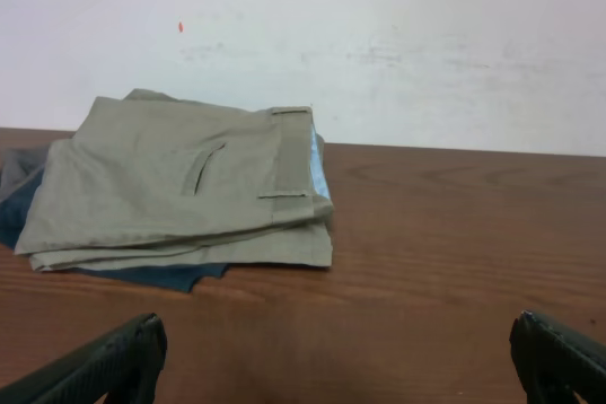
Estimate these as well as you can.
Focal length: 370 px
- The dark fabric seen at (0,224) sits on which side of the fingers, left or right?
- Left.
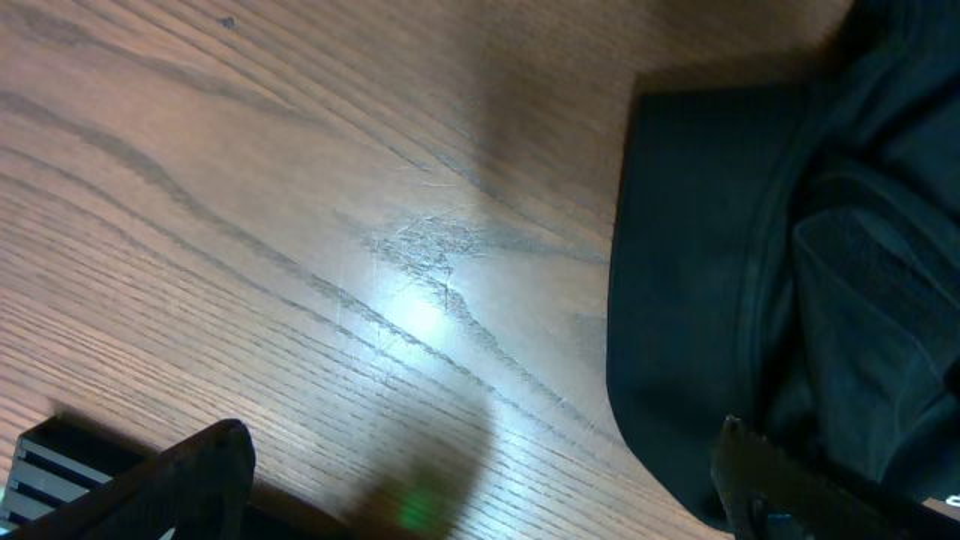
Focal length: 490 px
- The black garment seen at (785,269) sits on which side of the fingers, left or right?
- Right.
